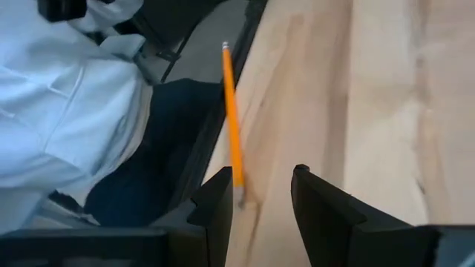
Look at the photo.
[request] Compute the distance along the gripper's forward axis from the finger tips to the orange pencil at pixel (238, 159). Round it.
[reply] 0.07 m or so.
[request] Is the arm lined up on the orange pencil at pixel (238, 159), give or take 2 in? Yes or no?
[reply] Yes.
